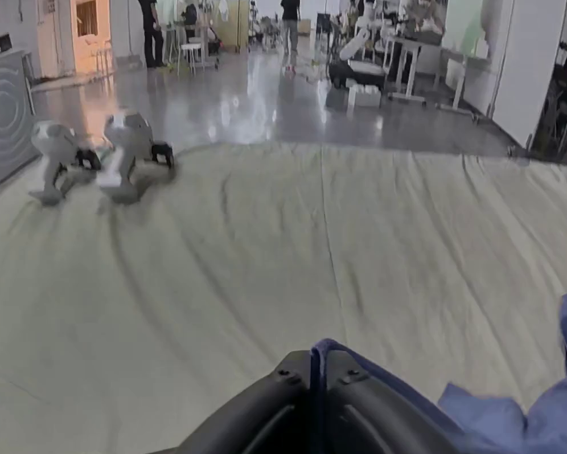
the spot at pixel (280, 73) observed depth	4.56m.
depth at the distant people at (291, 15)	5.38m.
